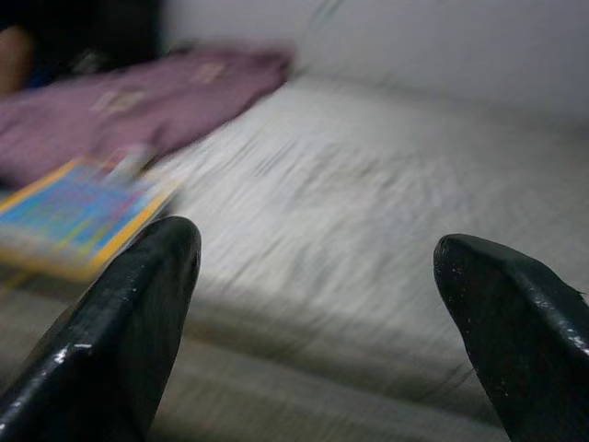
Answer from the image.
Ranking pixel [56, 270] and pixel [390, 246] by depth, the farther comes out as pixel [390, 246].
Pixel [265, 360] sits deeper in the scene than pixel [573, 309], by 306 mm.
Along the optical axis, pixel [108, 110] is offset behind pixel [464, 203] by 113 mm.
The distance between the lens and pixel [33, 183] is 472 mm.
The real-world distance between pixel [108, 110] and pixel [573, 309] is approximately 881 mm.
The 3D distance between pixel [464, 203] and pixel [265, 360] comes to 481 mm.
